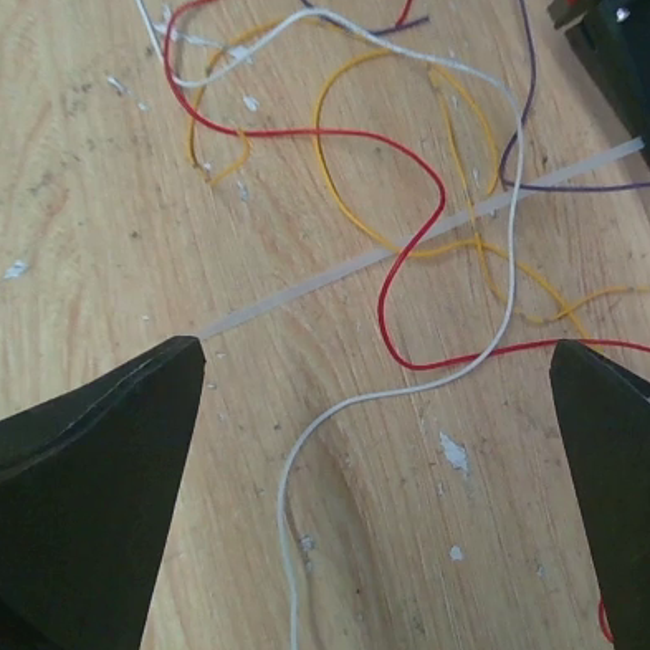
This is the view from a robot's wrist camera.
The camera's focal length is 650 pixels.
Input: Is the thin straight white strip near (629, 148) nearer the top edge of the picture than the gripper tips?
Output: yes
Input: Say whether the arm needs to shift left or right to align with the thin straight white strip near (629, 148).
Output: right
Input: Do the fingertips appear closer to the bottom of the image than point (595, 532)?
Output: no
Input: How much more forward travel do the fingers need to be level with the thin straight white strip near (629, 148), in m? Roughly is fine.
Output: 0.12 metres
